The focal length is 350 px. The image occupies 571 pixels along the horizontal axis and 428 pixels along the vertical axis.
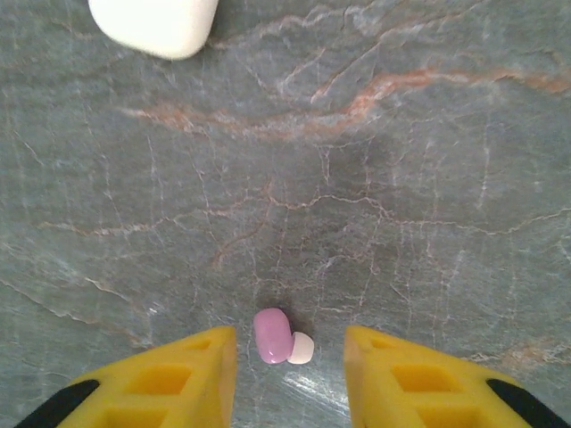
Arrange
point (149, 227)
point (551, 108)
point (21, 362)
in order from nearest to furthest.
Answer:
point (551, 108)
point (149, 227)
point (21, 362)

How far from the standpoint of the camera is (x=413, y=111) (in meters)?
0.125

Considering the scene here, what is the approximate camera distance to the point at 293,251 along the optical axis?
140mm

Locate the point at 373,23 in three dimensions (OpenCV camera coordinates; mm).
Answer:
(30, -67, 124)

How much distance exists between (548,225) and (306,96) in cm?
9.8

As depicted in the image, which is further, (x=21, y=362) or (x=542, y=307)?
(x=21, y=362)

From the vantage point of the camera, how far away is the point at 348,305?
5.49 inches

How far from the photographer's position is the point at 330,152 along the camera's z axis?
0.435ft

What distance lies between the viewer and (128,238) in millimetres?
153

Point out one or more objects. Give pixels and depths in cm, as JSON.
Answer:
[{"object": "pink earbud", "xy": [272, 336], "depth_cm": 13.4}]

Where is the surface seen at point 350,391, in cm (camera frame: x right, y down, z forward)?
(1.5, 4.6, 8.8)

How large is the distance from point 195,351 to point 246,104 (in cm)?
9.4

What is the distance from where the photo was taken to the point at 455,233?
12.8cm

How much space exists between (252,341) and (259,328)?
0.016m

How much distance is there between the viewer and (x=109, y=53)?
143 millimetres

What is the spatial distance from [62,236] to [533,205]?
19.4 centimetres

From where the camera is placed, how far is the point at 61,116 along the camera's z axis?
0.151 meters

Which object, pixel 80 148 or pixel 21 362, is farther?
pixel 21 362
